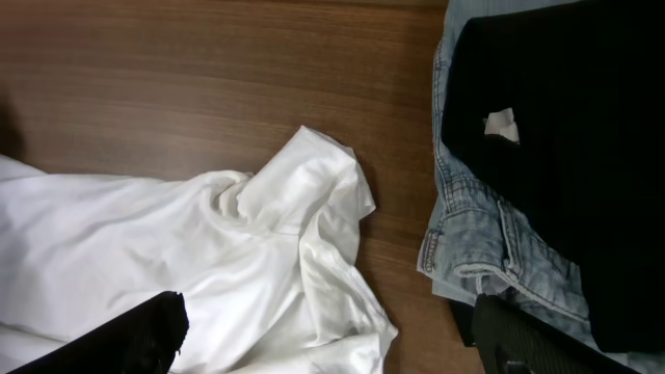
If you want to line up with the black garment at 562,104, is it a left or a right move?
Right.
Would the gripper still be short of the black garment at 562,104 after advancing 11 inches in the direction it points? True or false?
False.
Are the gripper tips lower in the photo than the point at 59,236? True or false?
True.
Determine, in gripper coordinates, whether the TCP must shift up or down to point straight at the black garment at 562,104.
Up.
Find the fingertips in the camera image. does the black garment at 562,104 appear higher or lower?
Higher.
